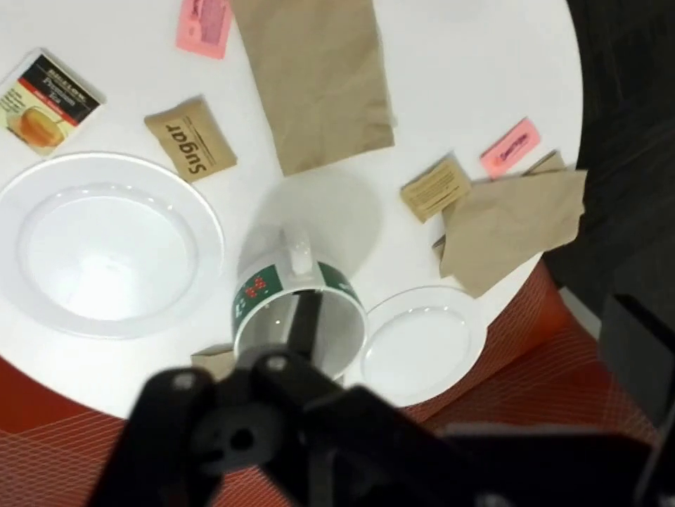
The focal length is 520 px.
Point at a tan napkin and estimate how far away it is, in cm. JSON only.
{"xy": [311, 37], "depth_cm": 40.2}
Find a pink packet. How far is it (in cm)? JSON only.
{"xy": [505, 153], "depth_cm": 51.2}
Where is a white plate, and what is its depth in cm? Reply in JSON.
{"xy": [105, 233], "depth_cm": 43.5}
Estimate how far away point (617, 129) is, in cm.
145.7
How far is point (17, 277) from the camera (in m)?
0.436
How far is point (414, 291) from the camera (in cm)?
57.7
